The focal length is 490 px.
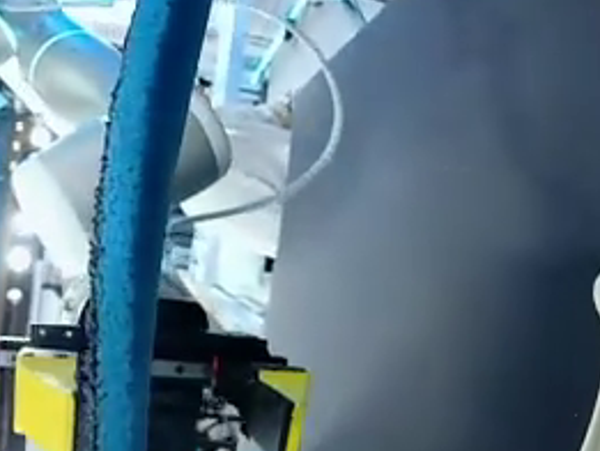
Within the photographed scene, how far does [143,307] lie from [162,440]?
0.197 metres

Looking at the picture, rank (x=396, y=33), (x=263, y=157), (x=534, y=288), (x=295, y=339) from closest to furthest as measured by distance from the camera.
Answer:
(x=534, y=288) → (x=396, y=33) → (x=295, y=339) → (x=263, y=157)

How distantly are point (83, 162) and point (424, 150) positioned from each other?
0.317 meters

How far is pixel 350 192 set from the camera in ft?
2.116

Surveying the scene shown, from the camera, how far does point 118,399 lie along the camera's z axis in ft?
0.180

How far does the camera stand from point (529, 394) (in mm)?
280

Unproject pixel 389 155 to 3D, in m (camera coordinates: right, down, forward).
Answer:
(0.105, -0.082, 0.552)

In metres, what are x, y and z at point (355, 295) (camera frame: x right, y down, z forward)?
(0.066, 0.079, 0.576)

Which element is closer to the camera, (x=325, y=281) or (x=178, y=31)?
(x=178, y=31)

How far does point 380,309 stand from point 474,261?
0.157 meters

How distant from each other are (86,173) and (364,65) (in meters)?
0.432

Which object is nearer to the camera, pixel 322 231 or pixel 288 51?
pixel 322 231

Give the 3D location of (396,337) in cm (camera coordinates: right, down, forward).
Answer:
(9.7, 10.1, 46.3)

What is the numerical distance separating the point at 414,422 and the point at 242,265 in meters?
1.194

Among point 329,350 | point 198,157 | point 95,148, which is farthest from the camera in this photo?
point 329,350

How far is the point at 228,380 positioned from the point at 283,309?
24.75 inches

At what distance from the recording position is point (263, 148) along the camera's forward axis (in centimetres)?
127.4

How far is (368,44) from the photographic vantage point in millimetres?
636

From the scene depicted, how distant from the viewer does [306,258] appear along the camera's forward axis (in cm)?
77.0

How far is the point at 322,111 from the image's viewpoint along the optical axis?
78.8cm

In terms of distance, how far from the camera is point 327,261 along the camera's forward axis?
0.689 m

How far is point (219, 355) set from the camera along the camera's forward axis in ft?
0.713
